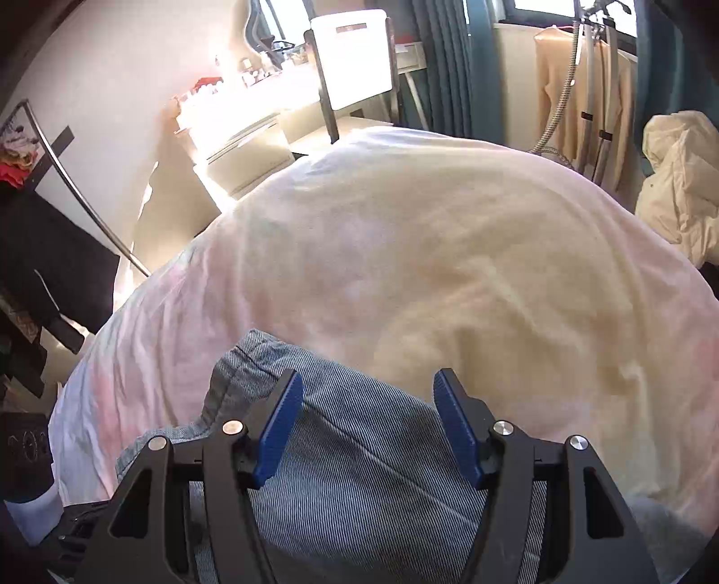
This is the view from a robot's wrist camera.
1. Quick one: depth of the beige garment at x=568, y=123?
I'd estimate 665 mm.
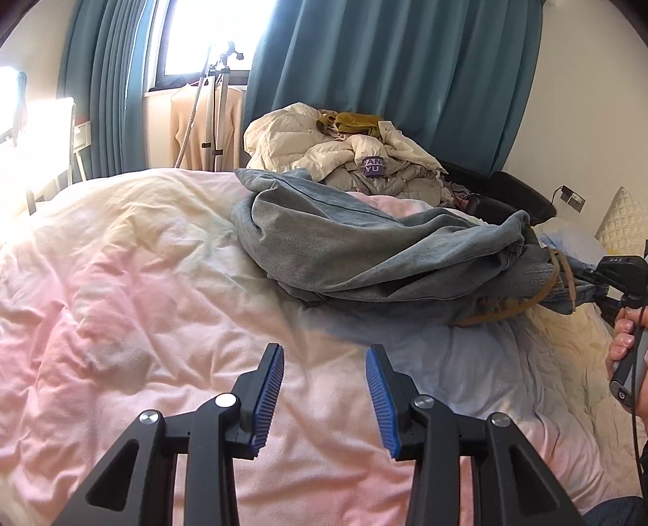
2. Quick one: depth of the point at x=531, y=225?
I'd estimate 973 mm.
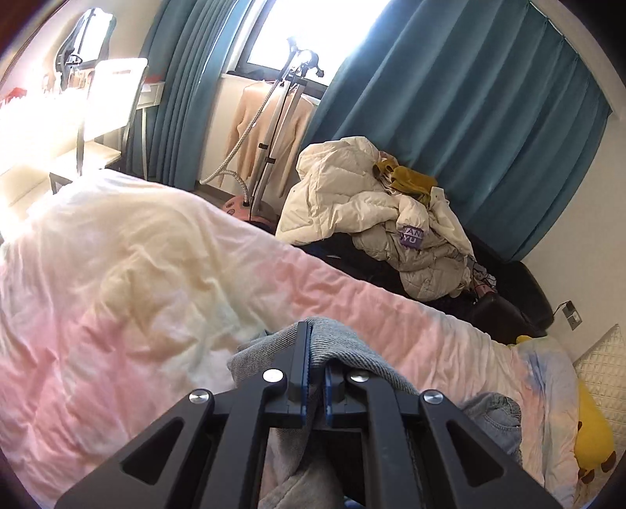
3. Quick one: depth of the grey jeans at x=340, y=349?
I'd estimate 95 mm.
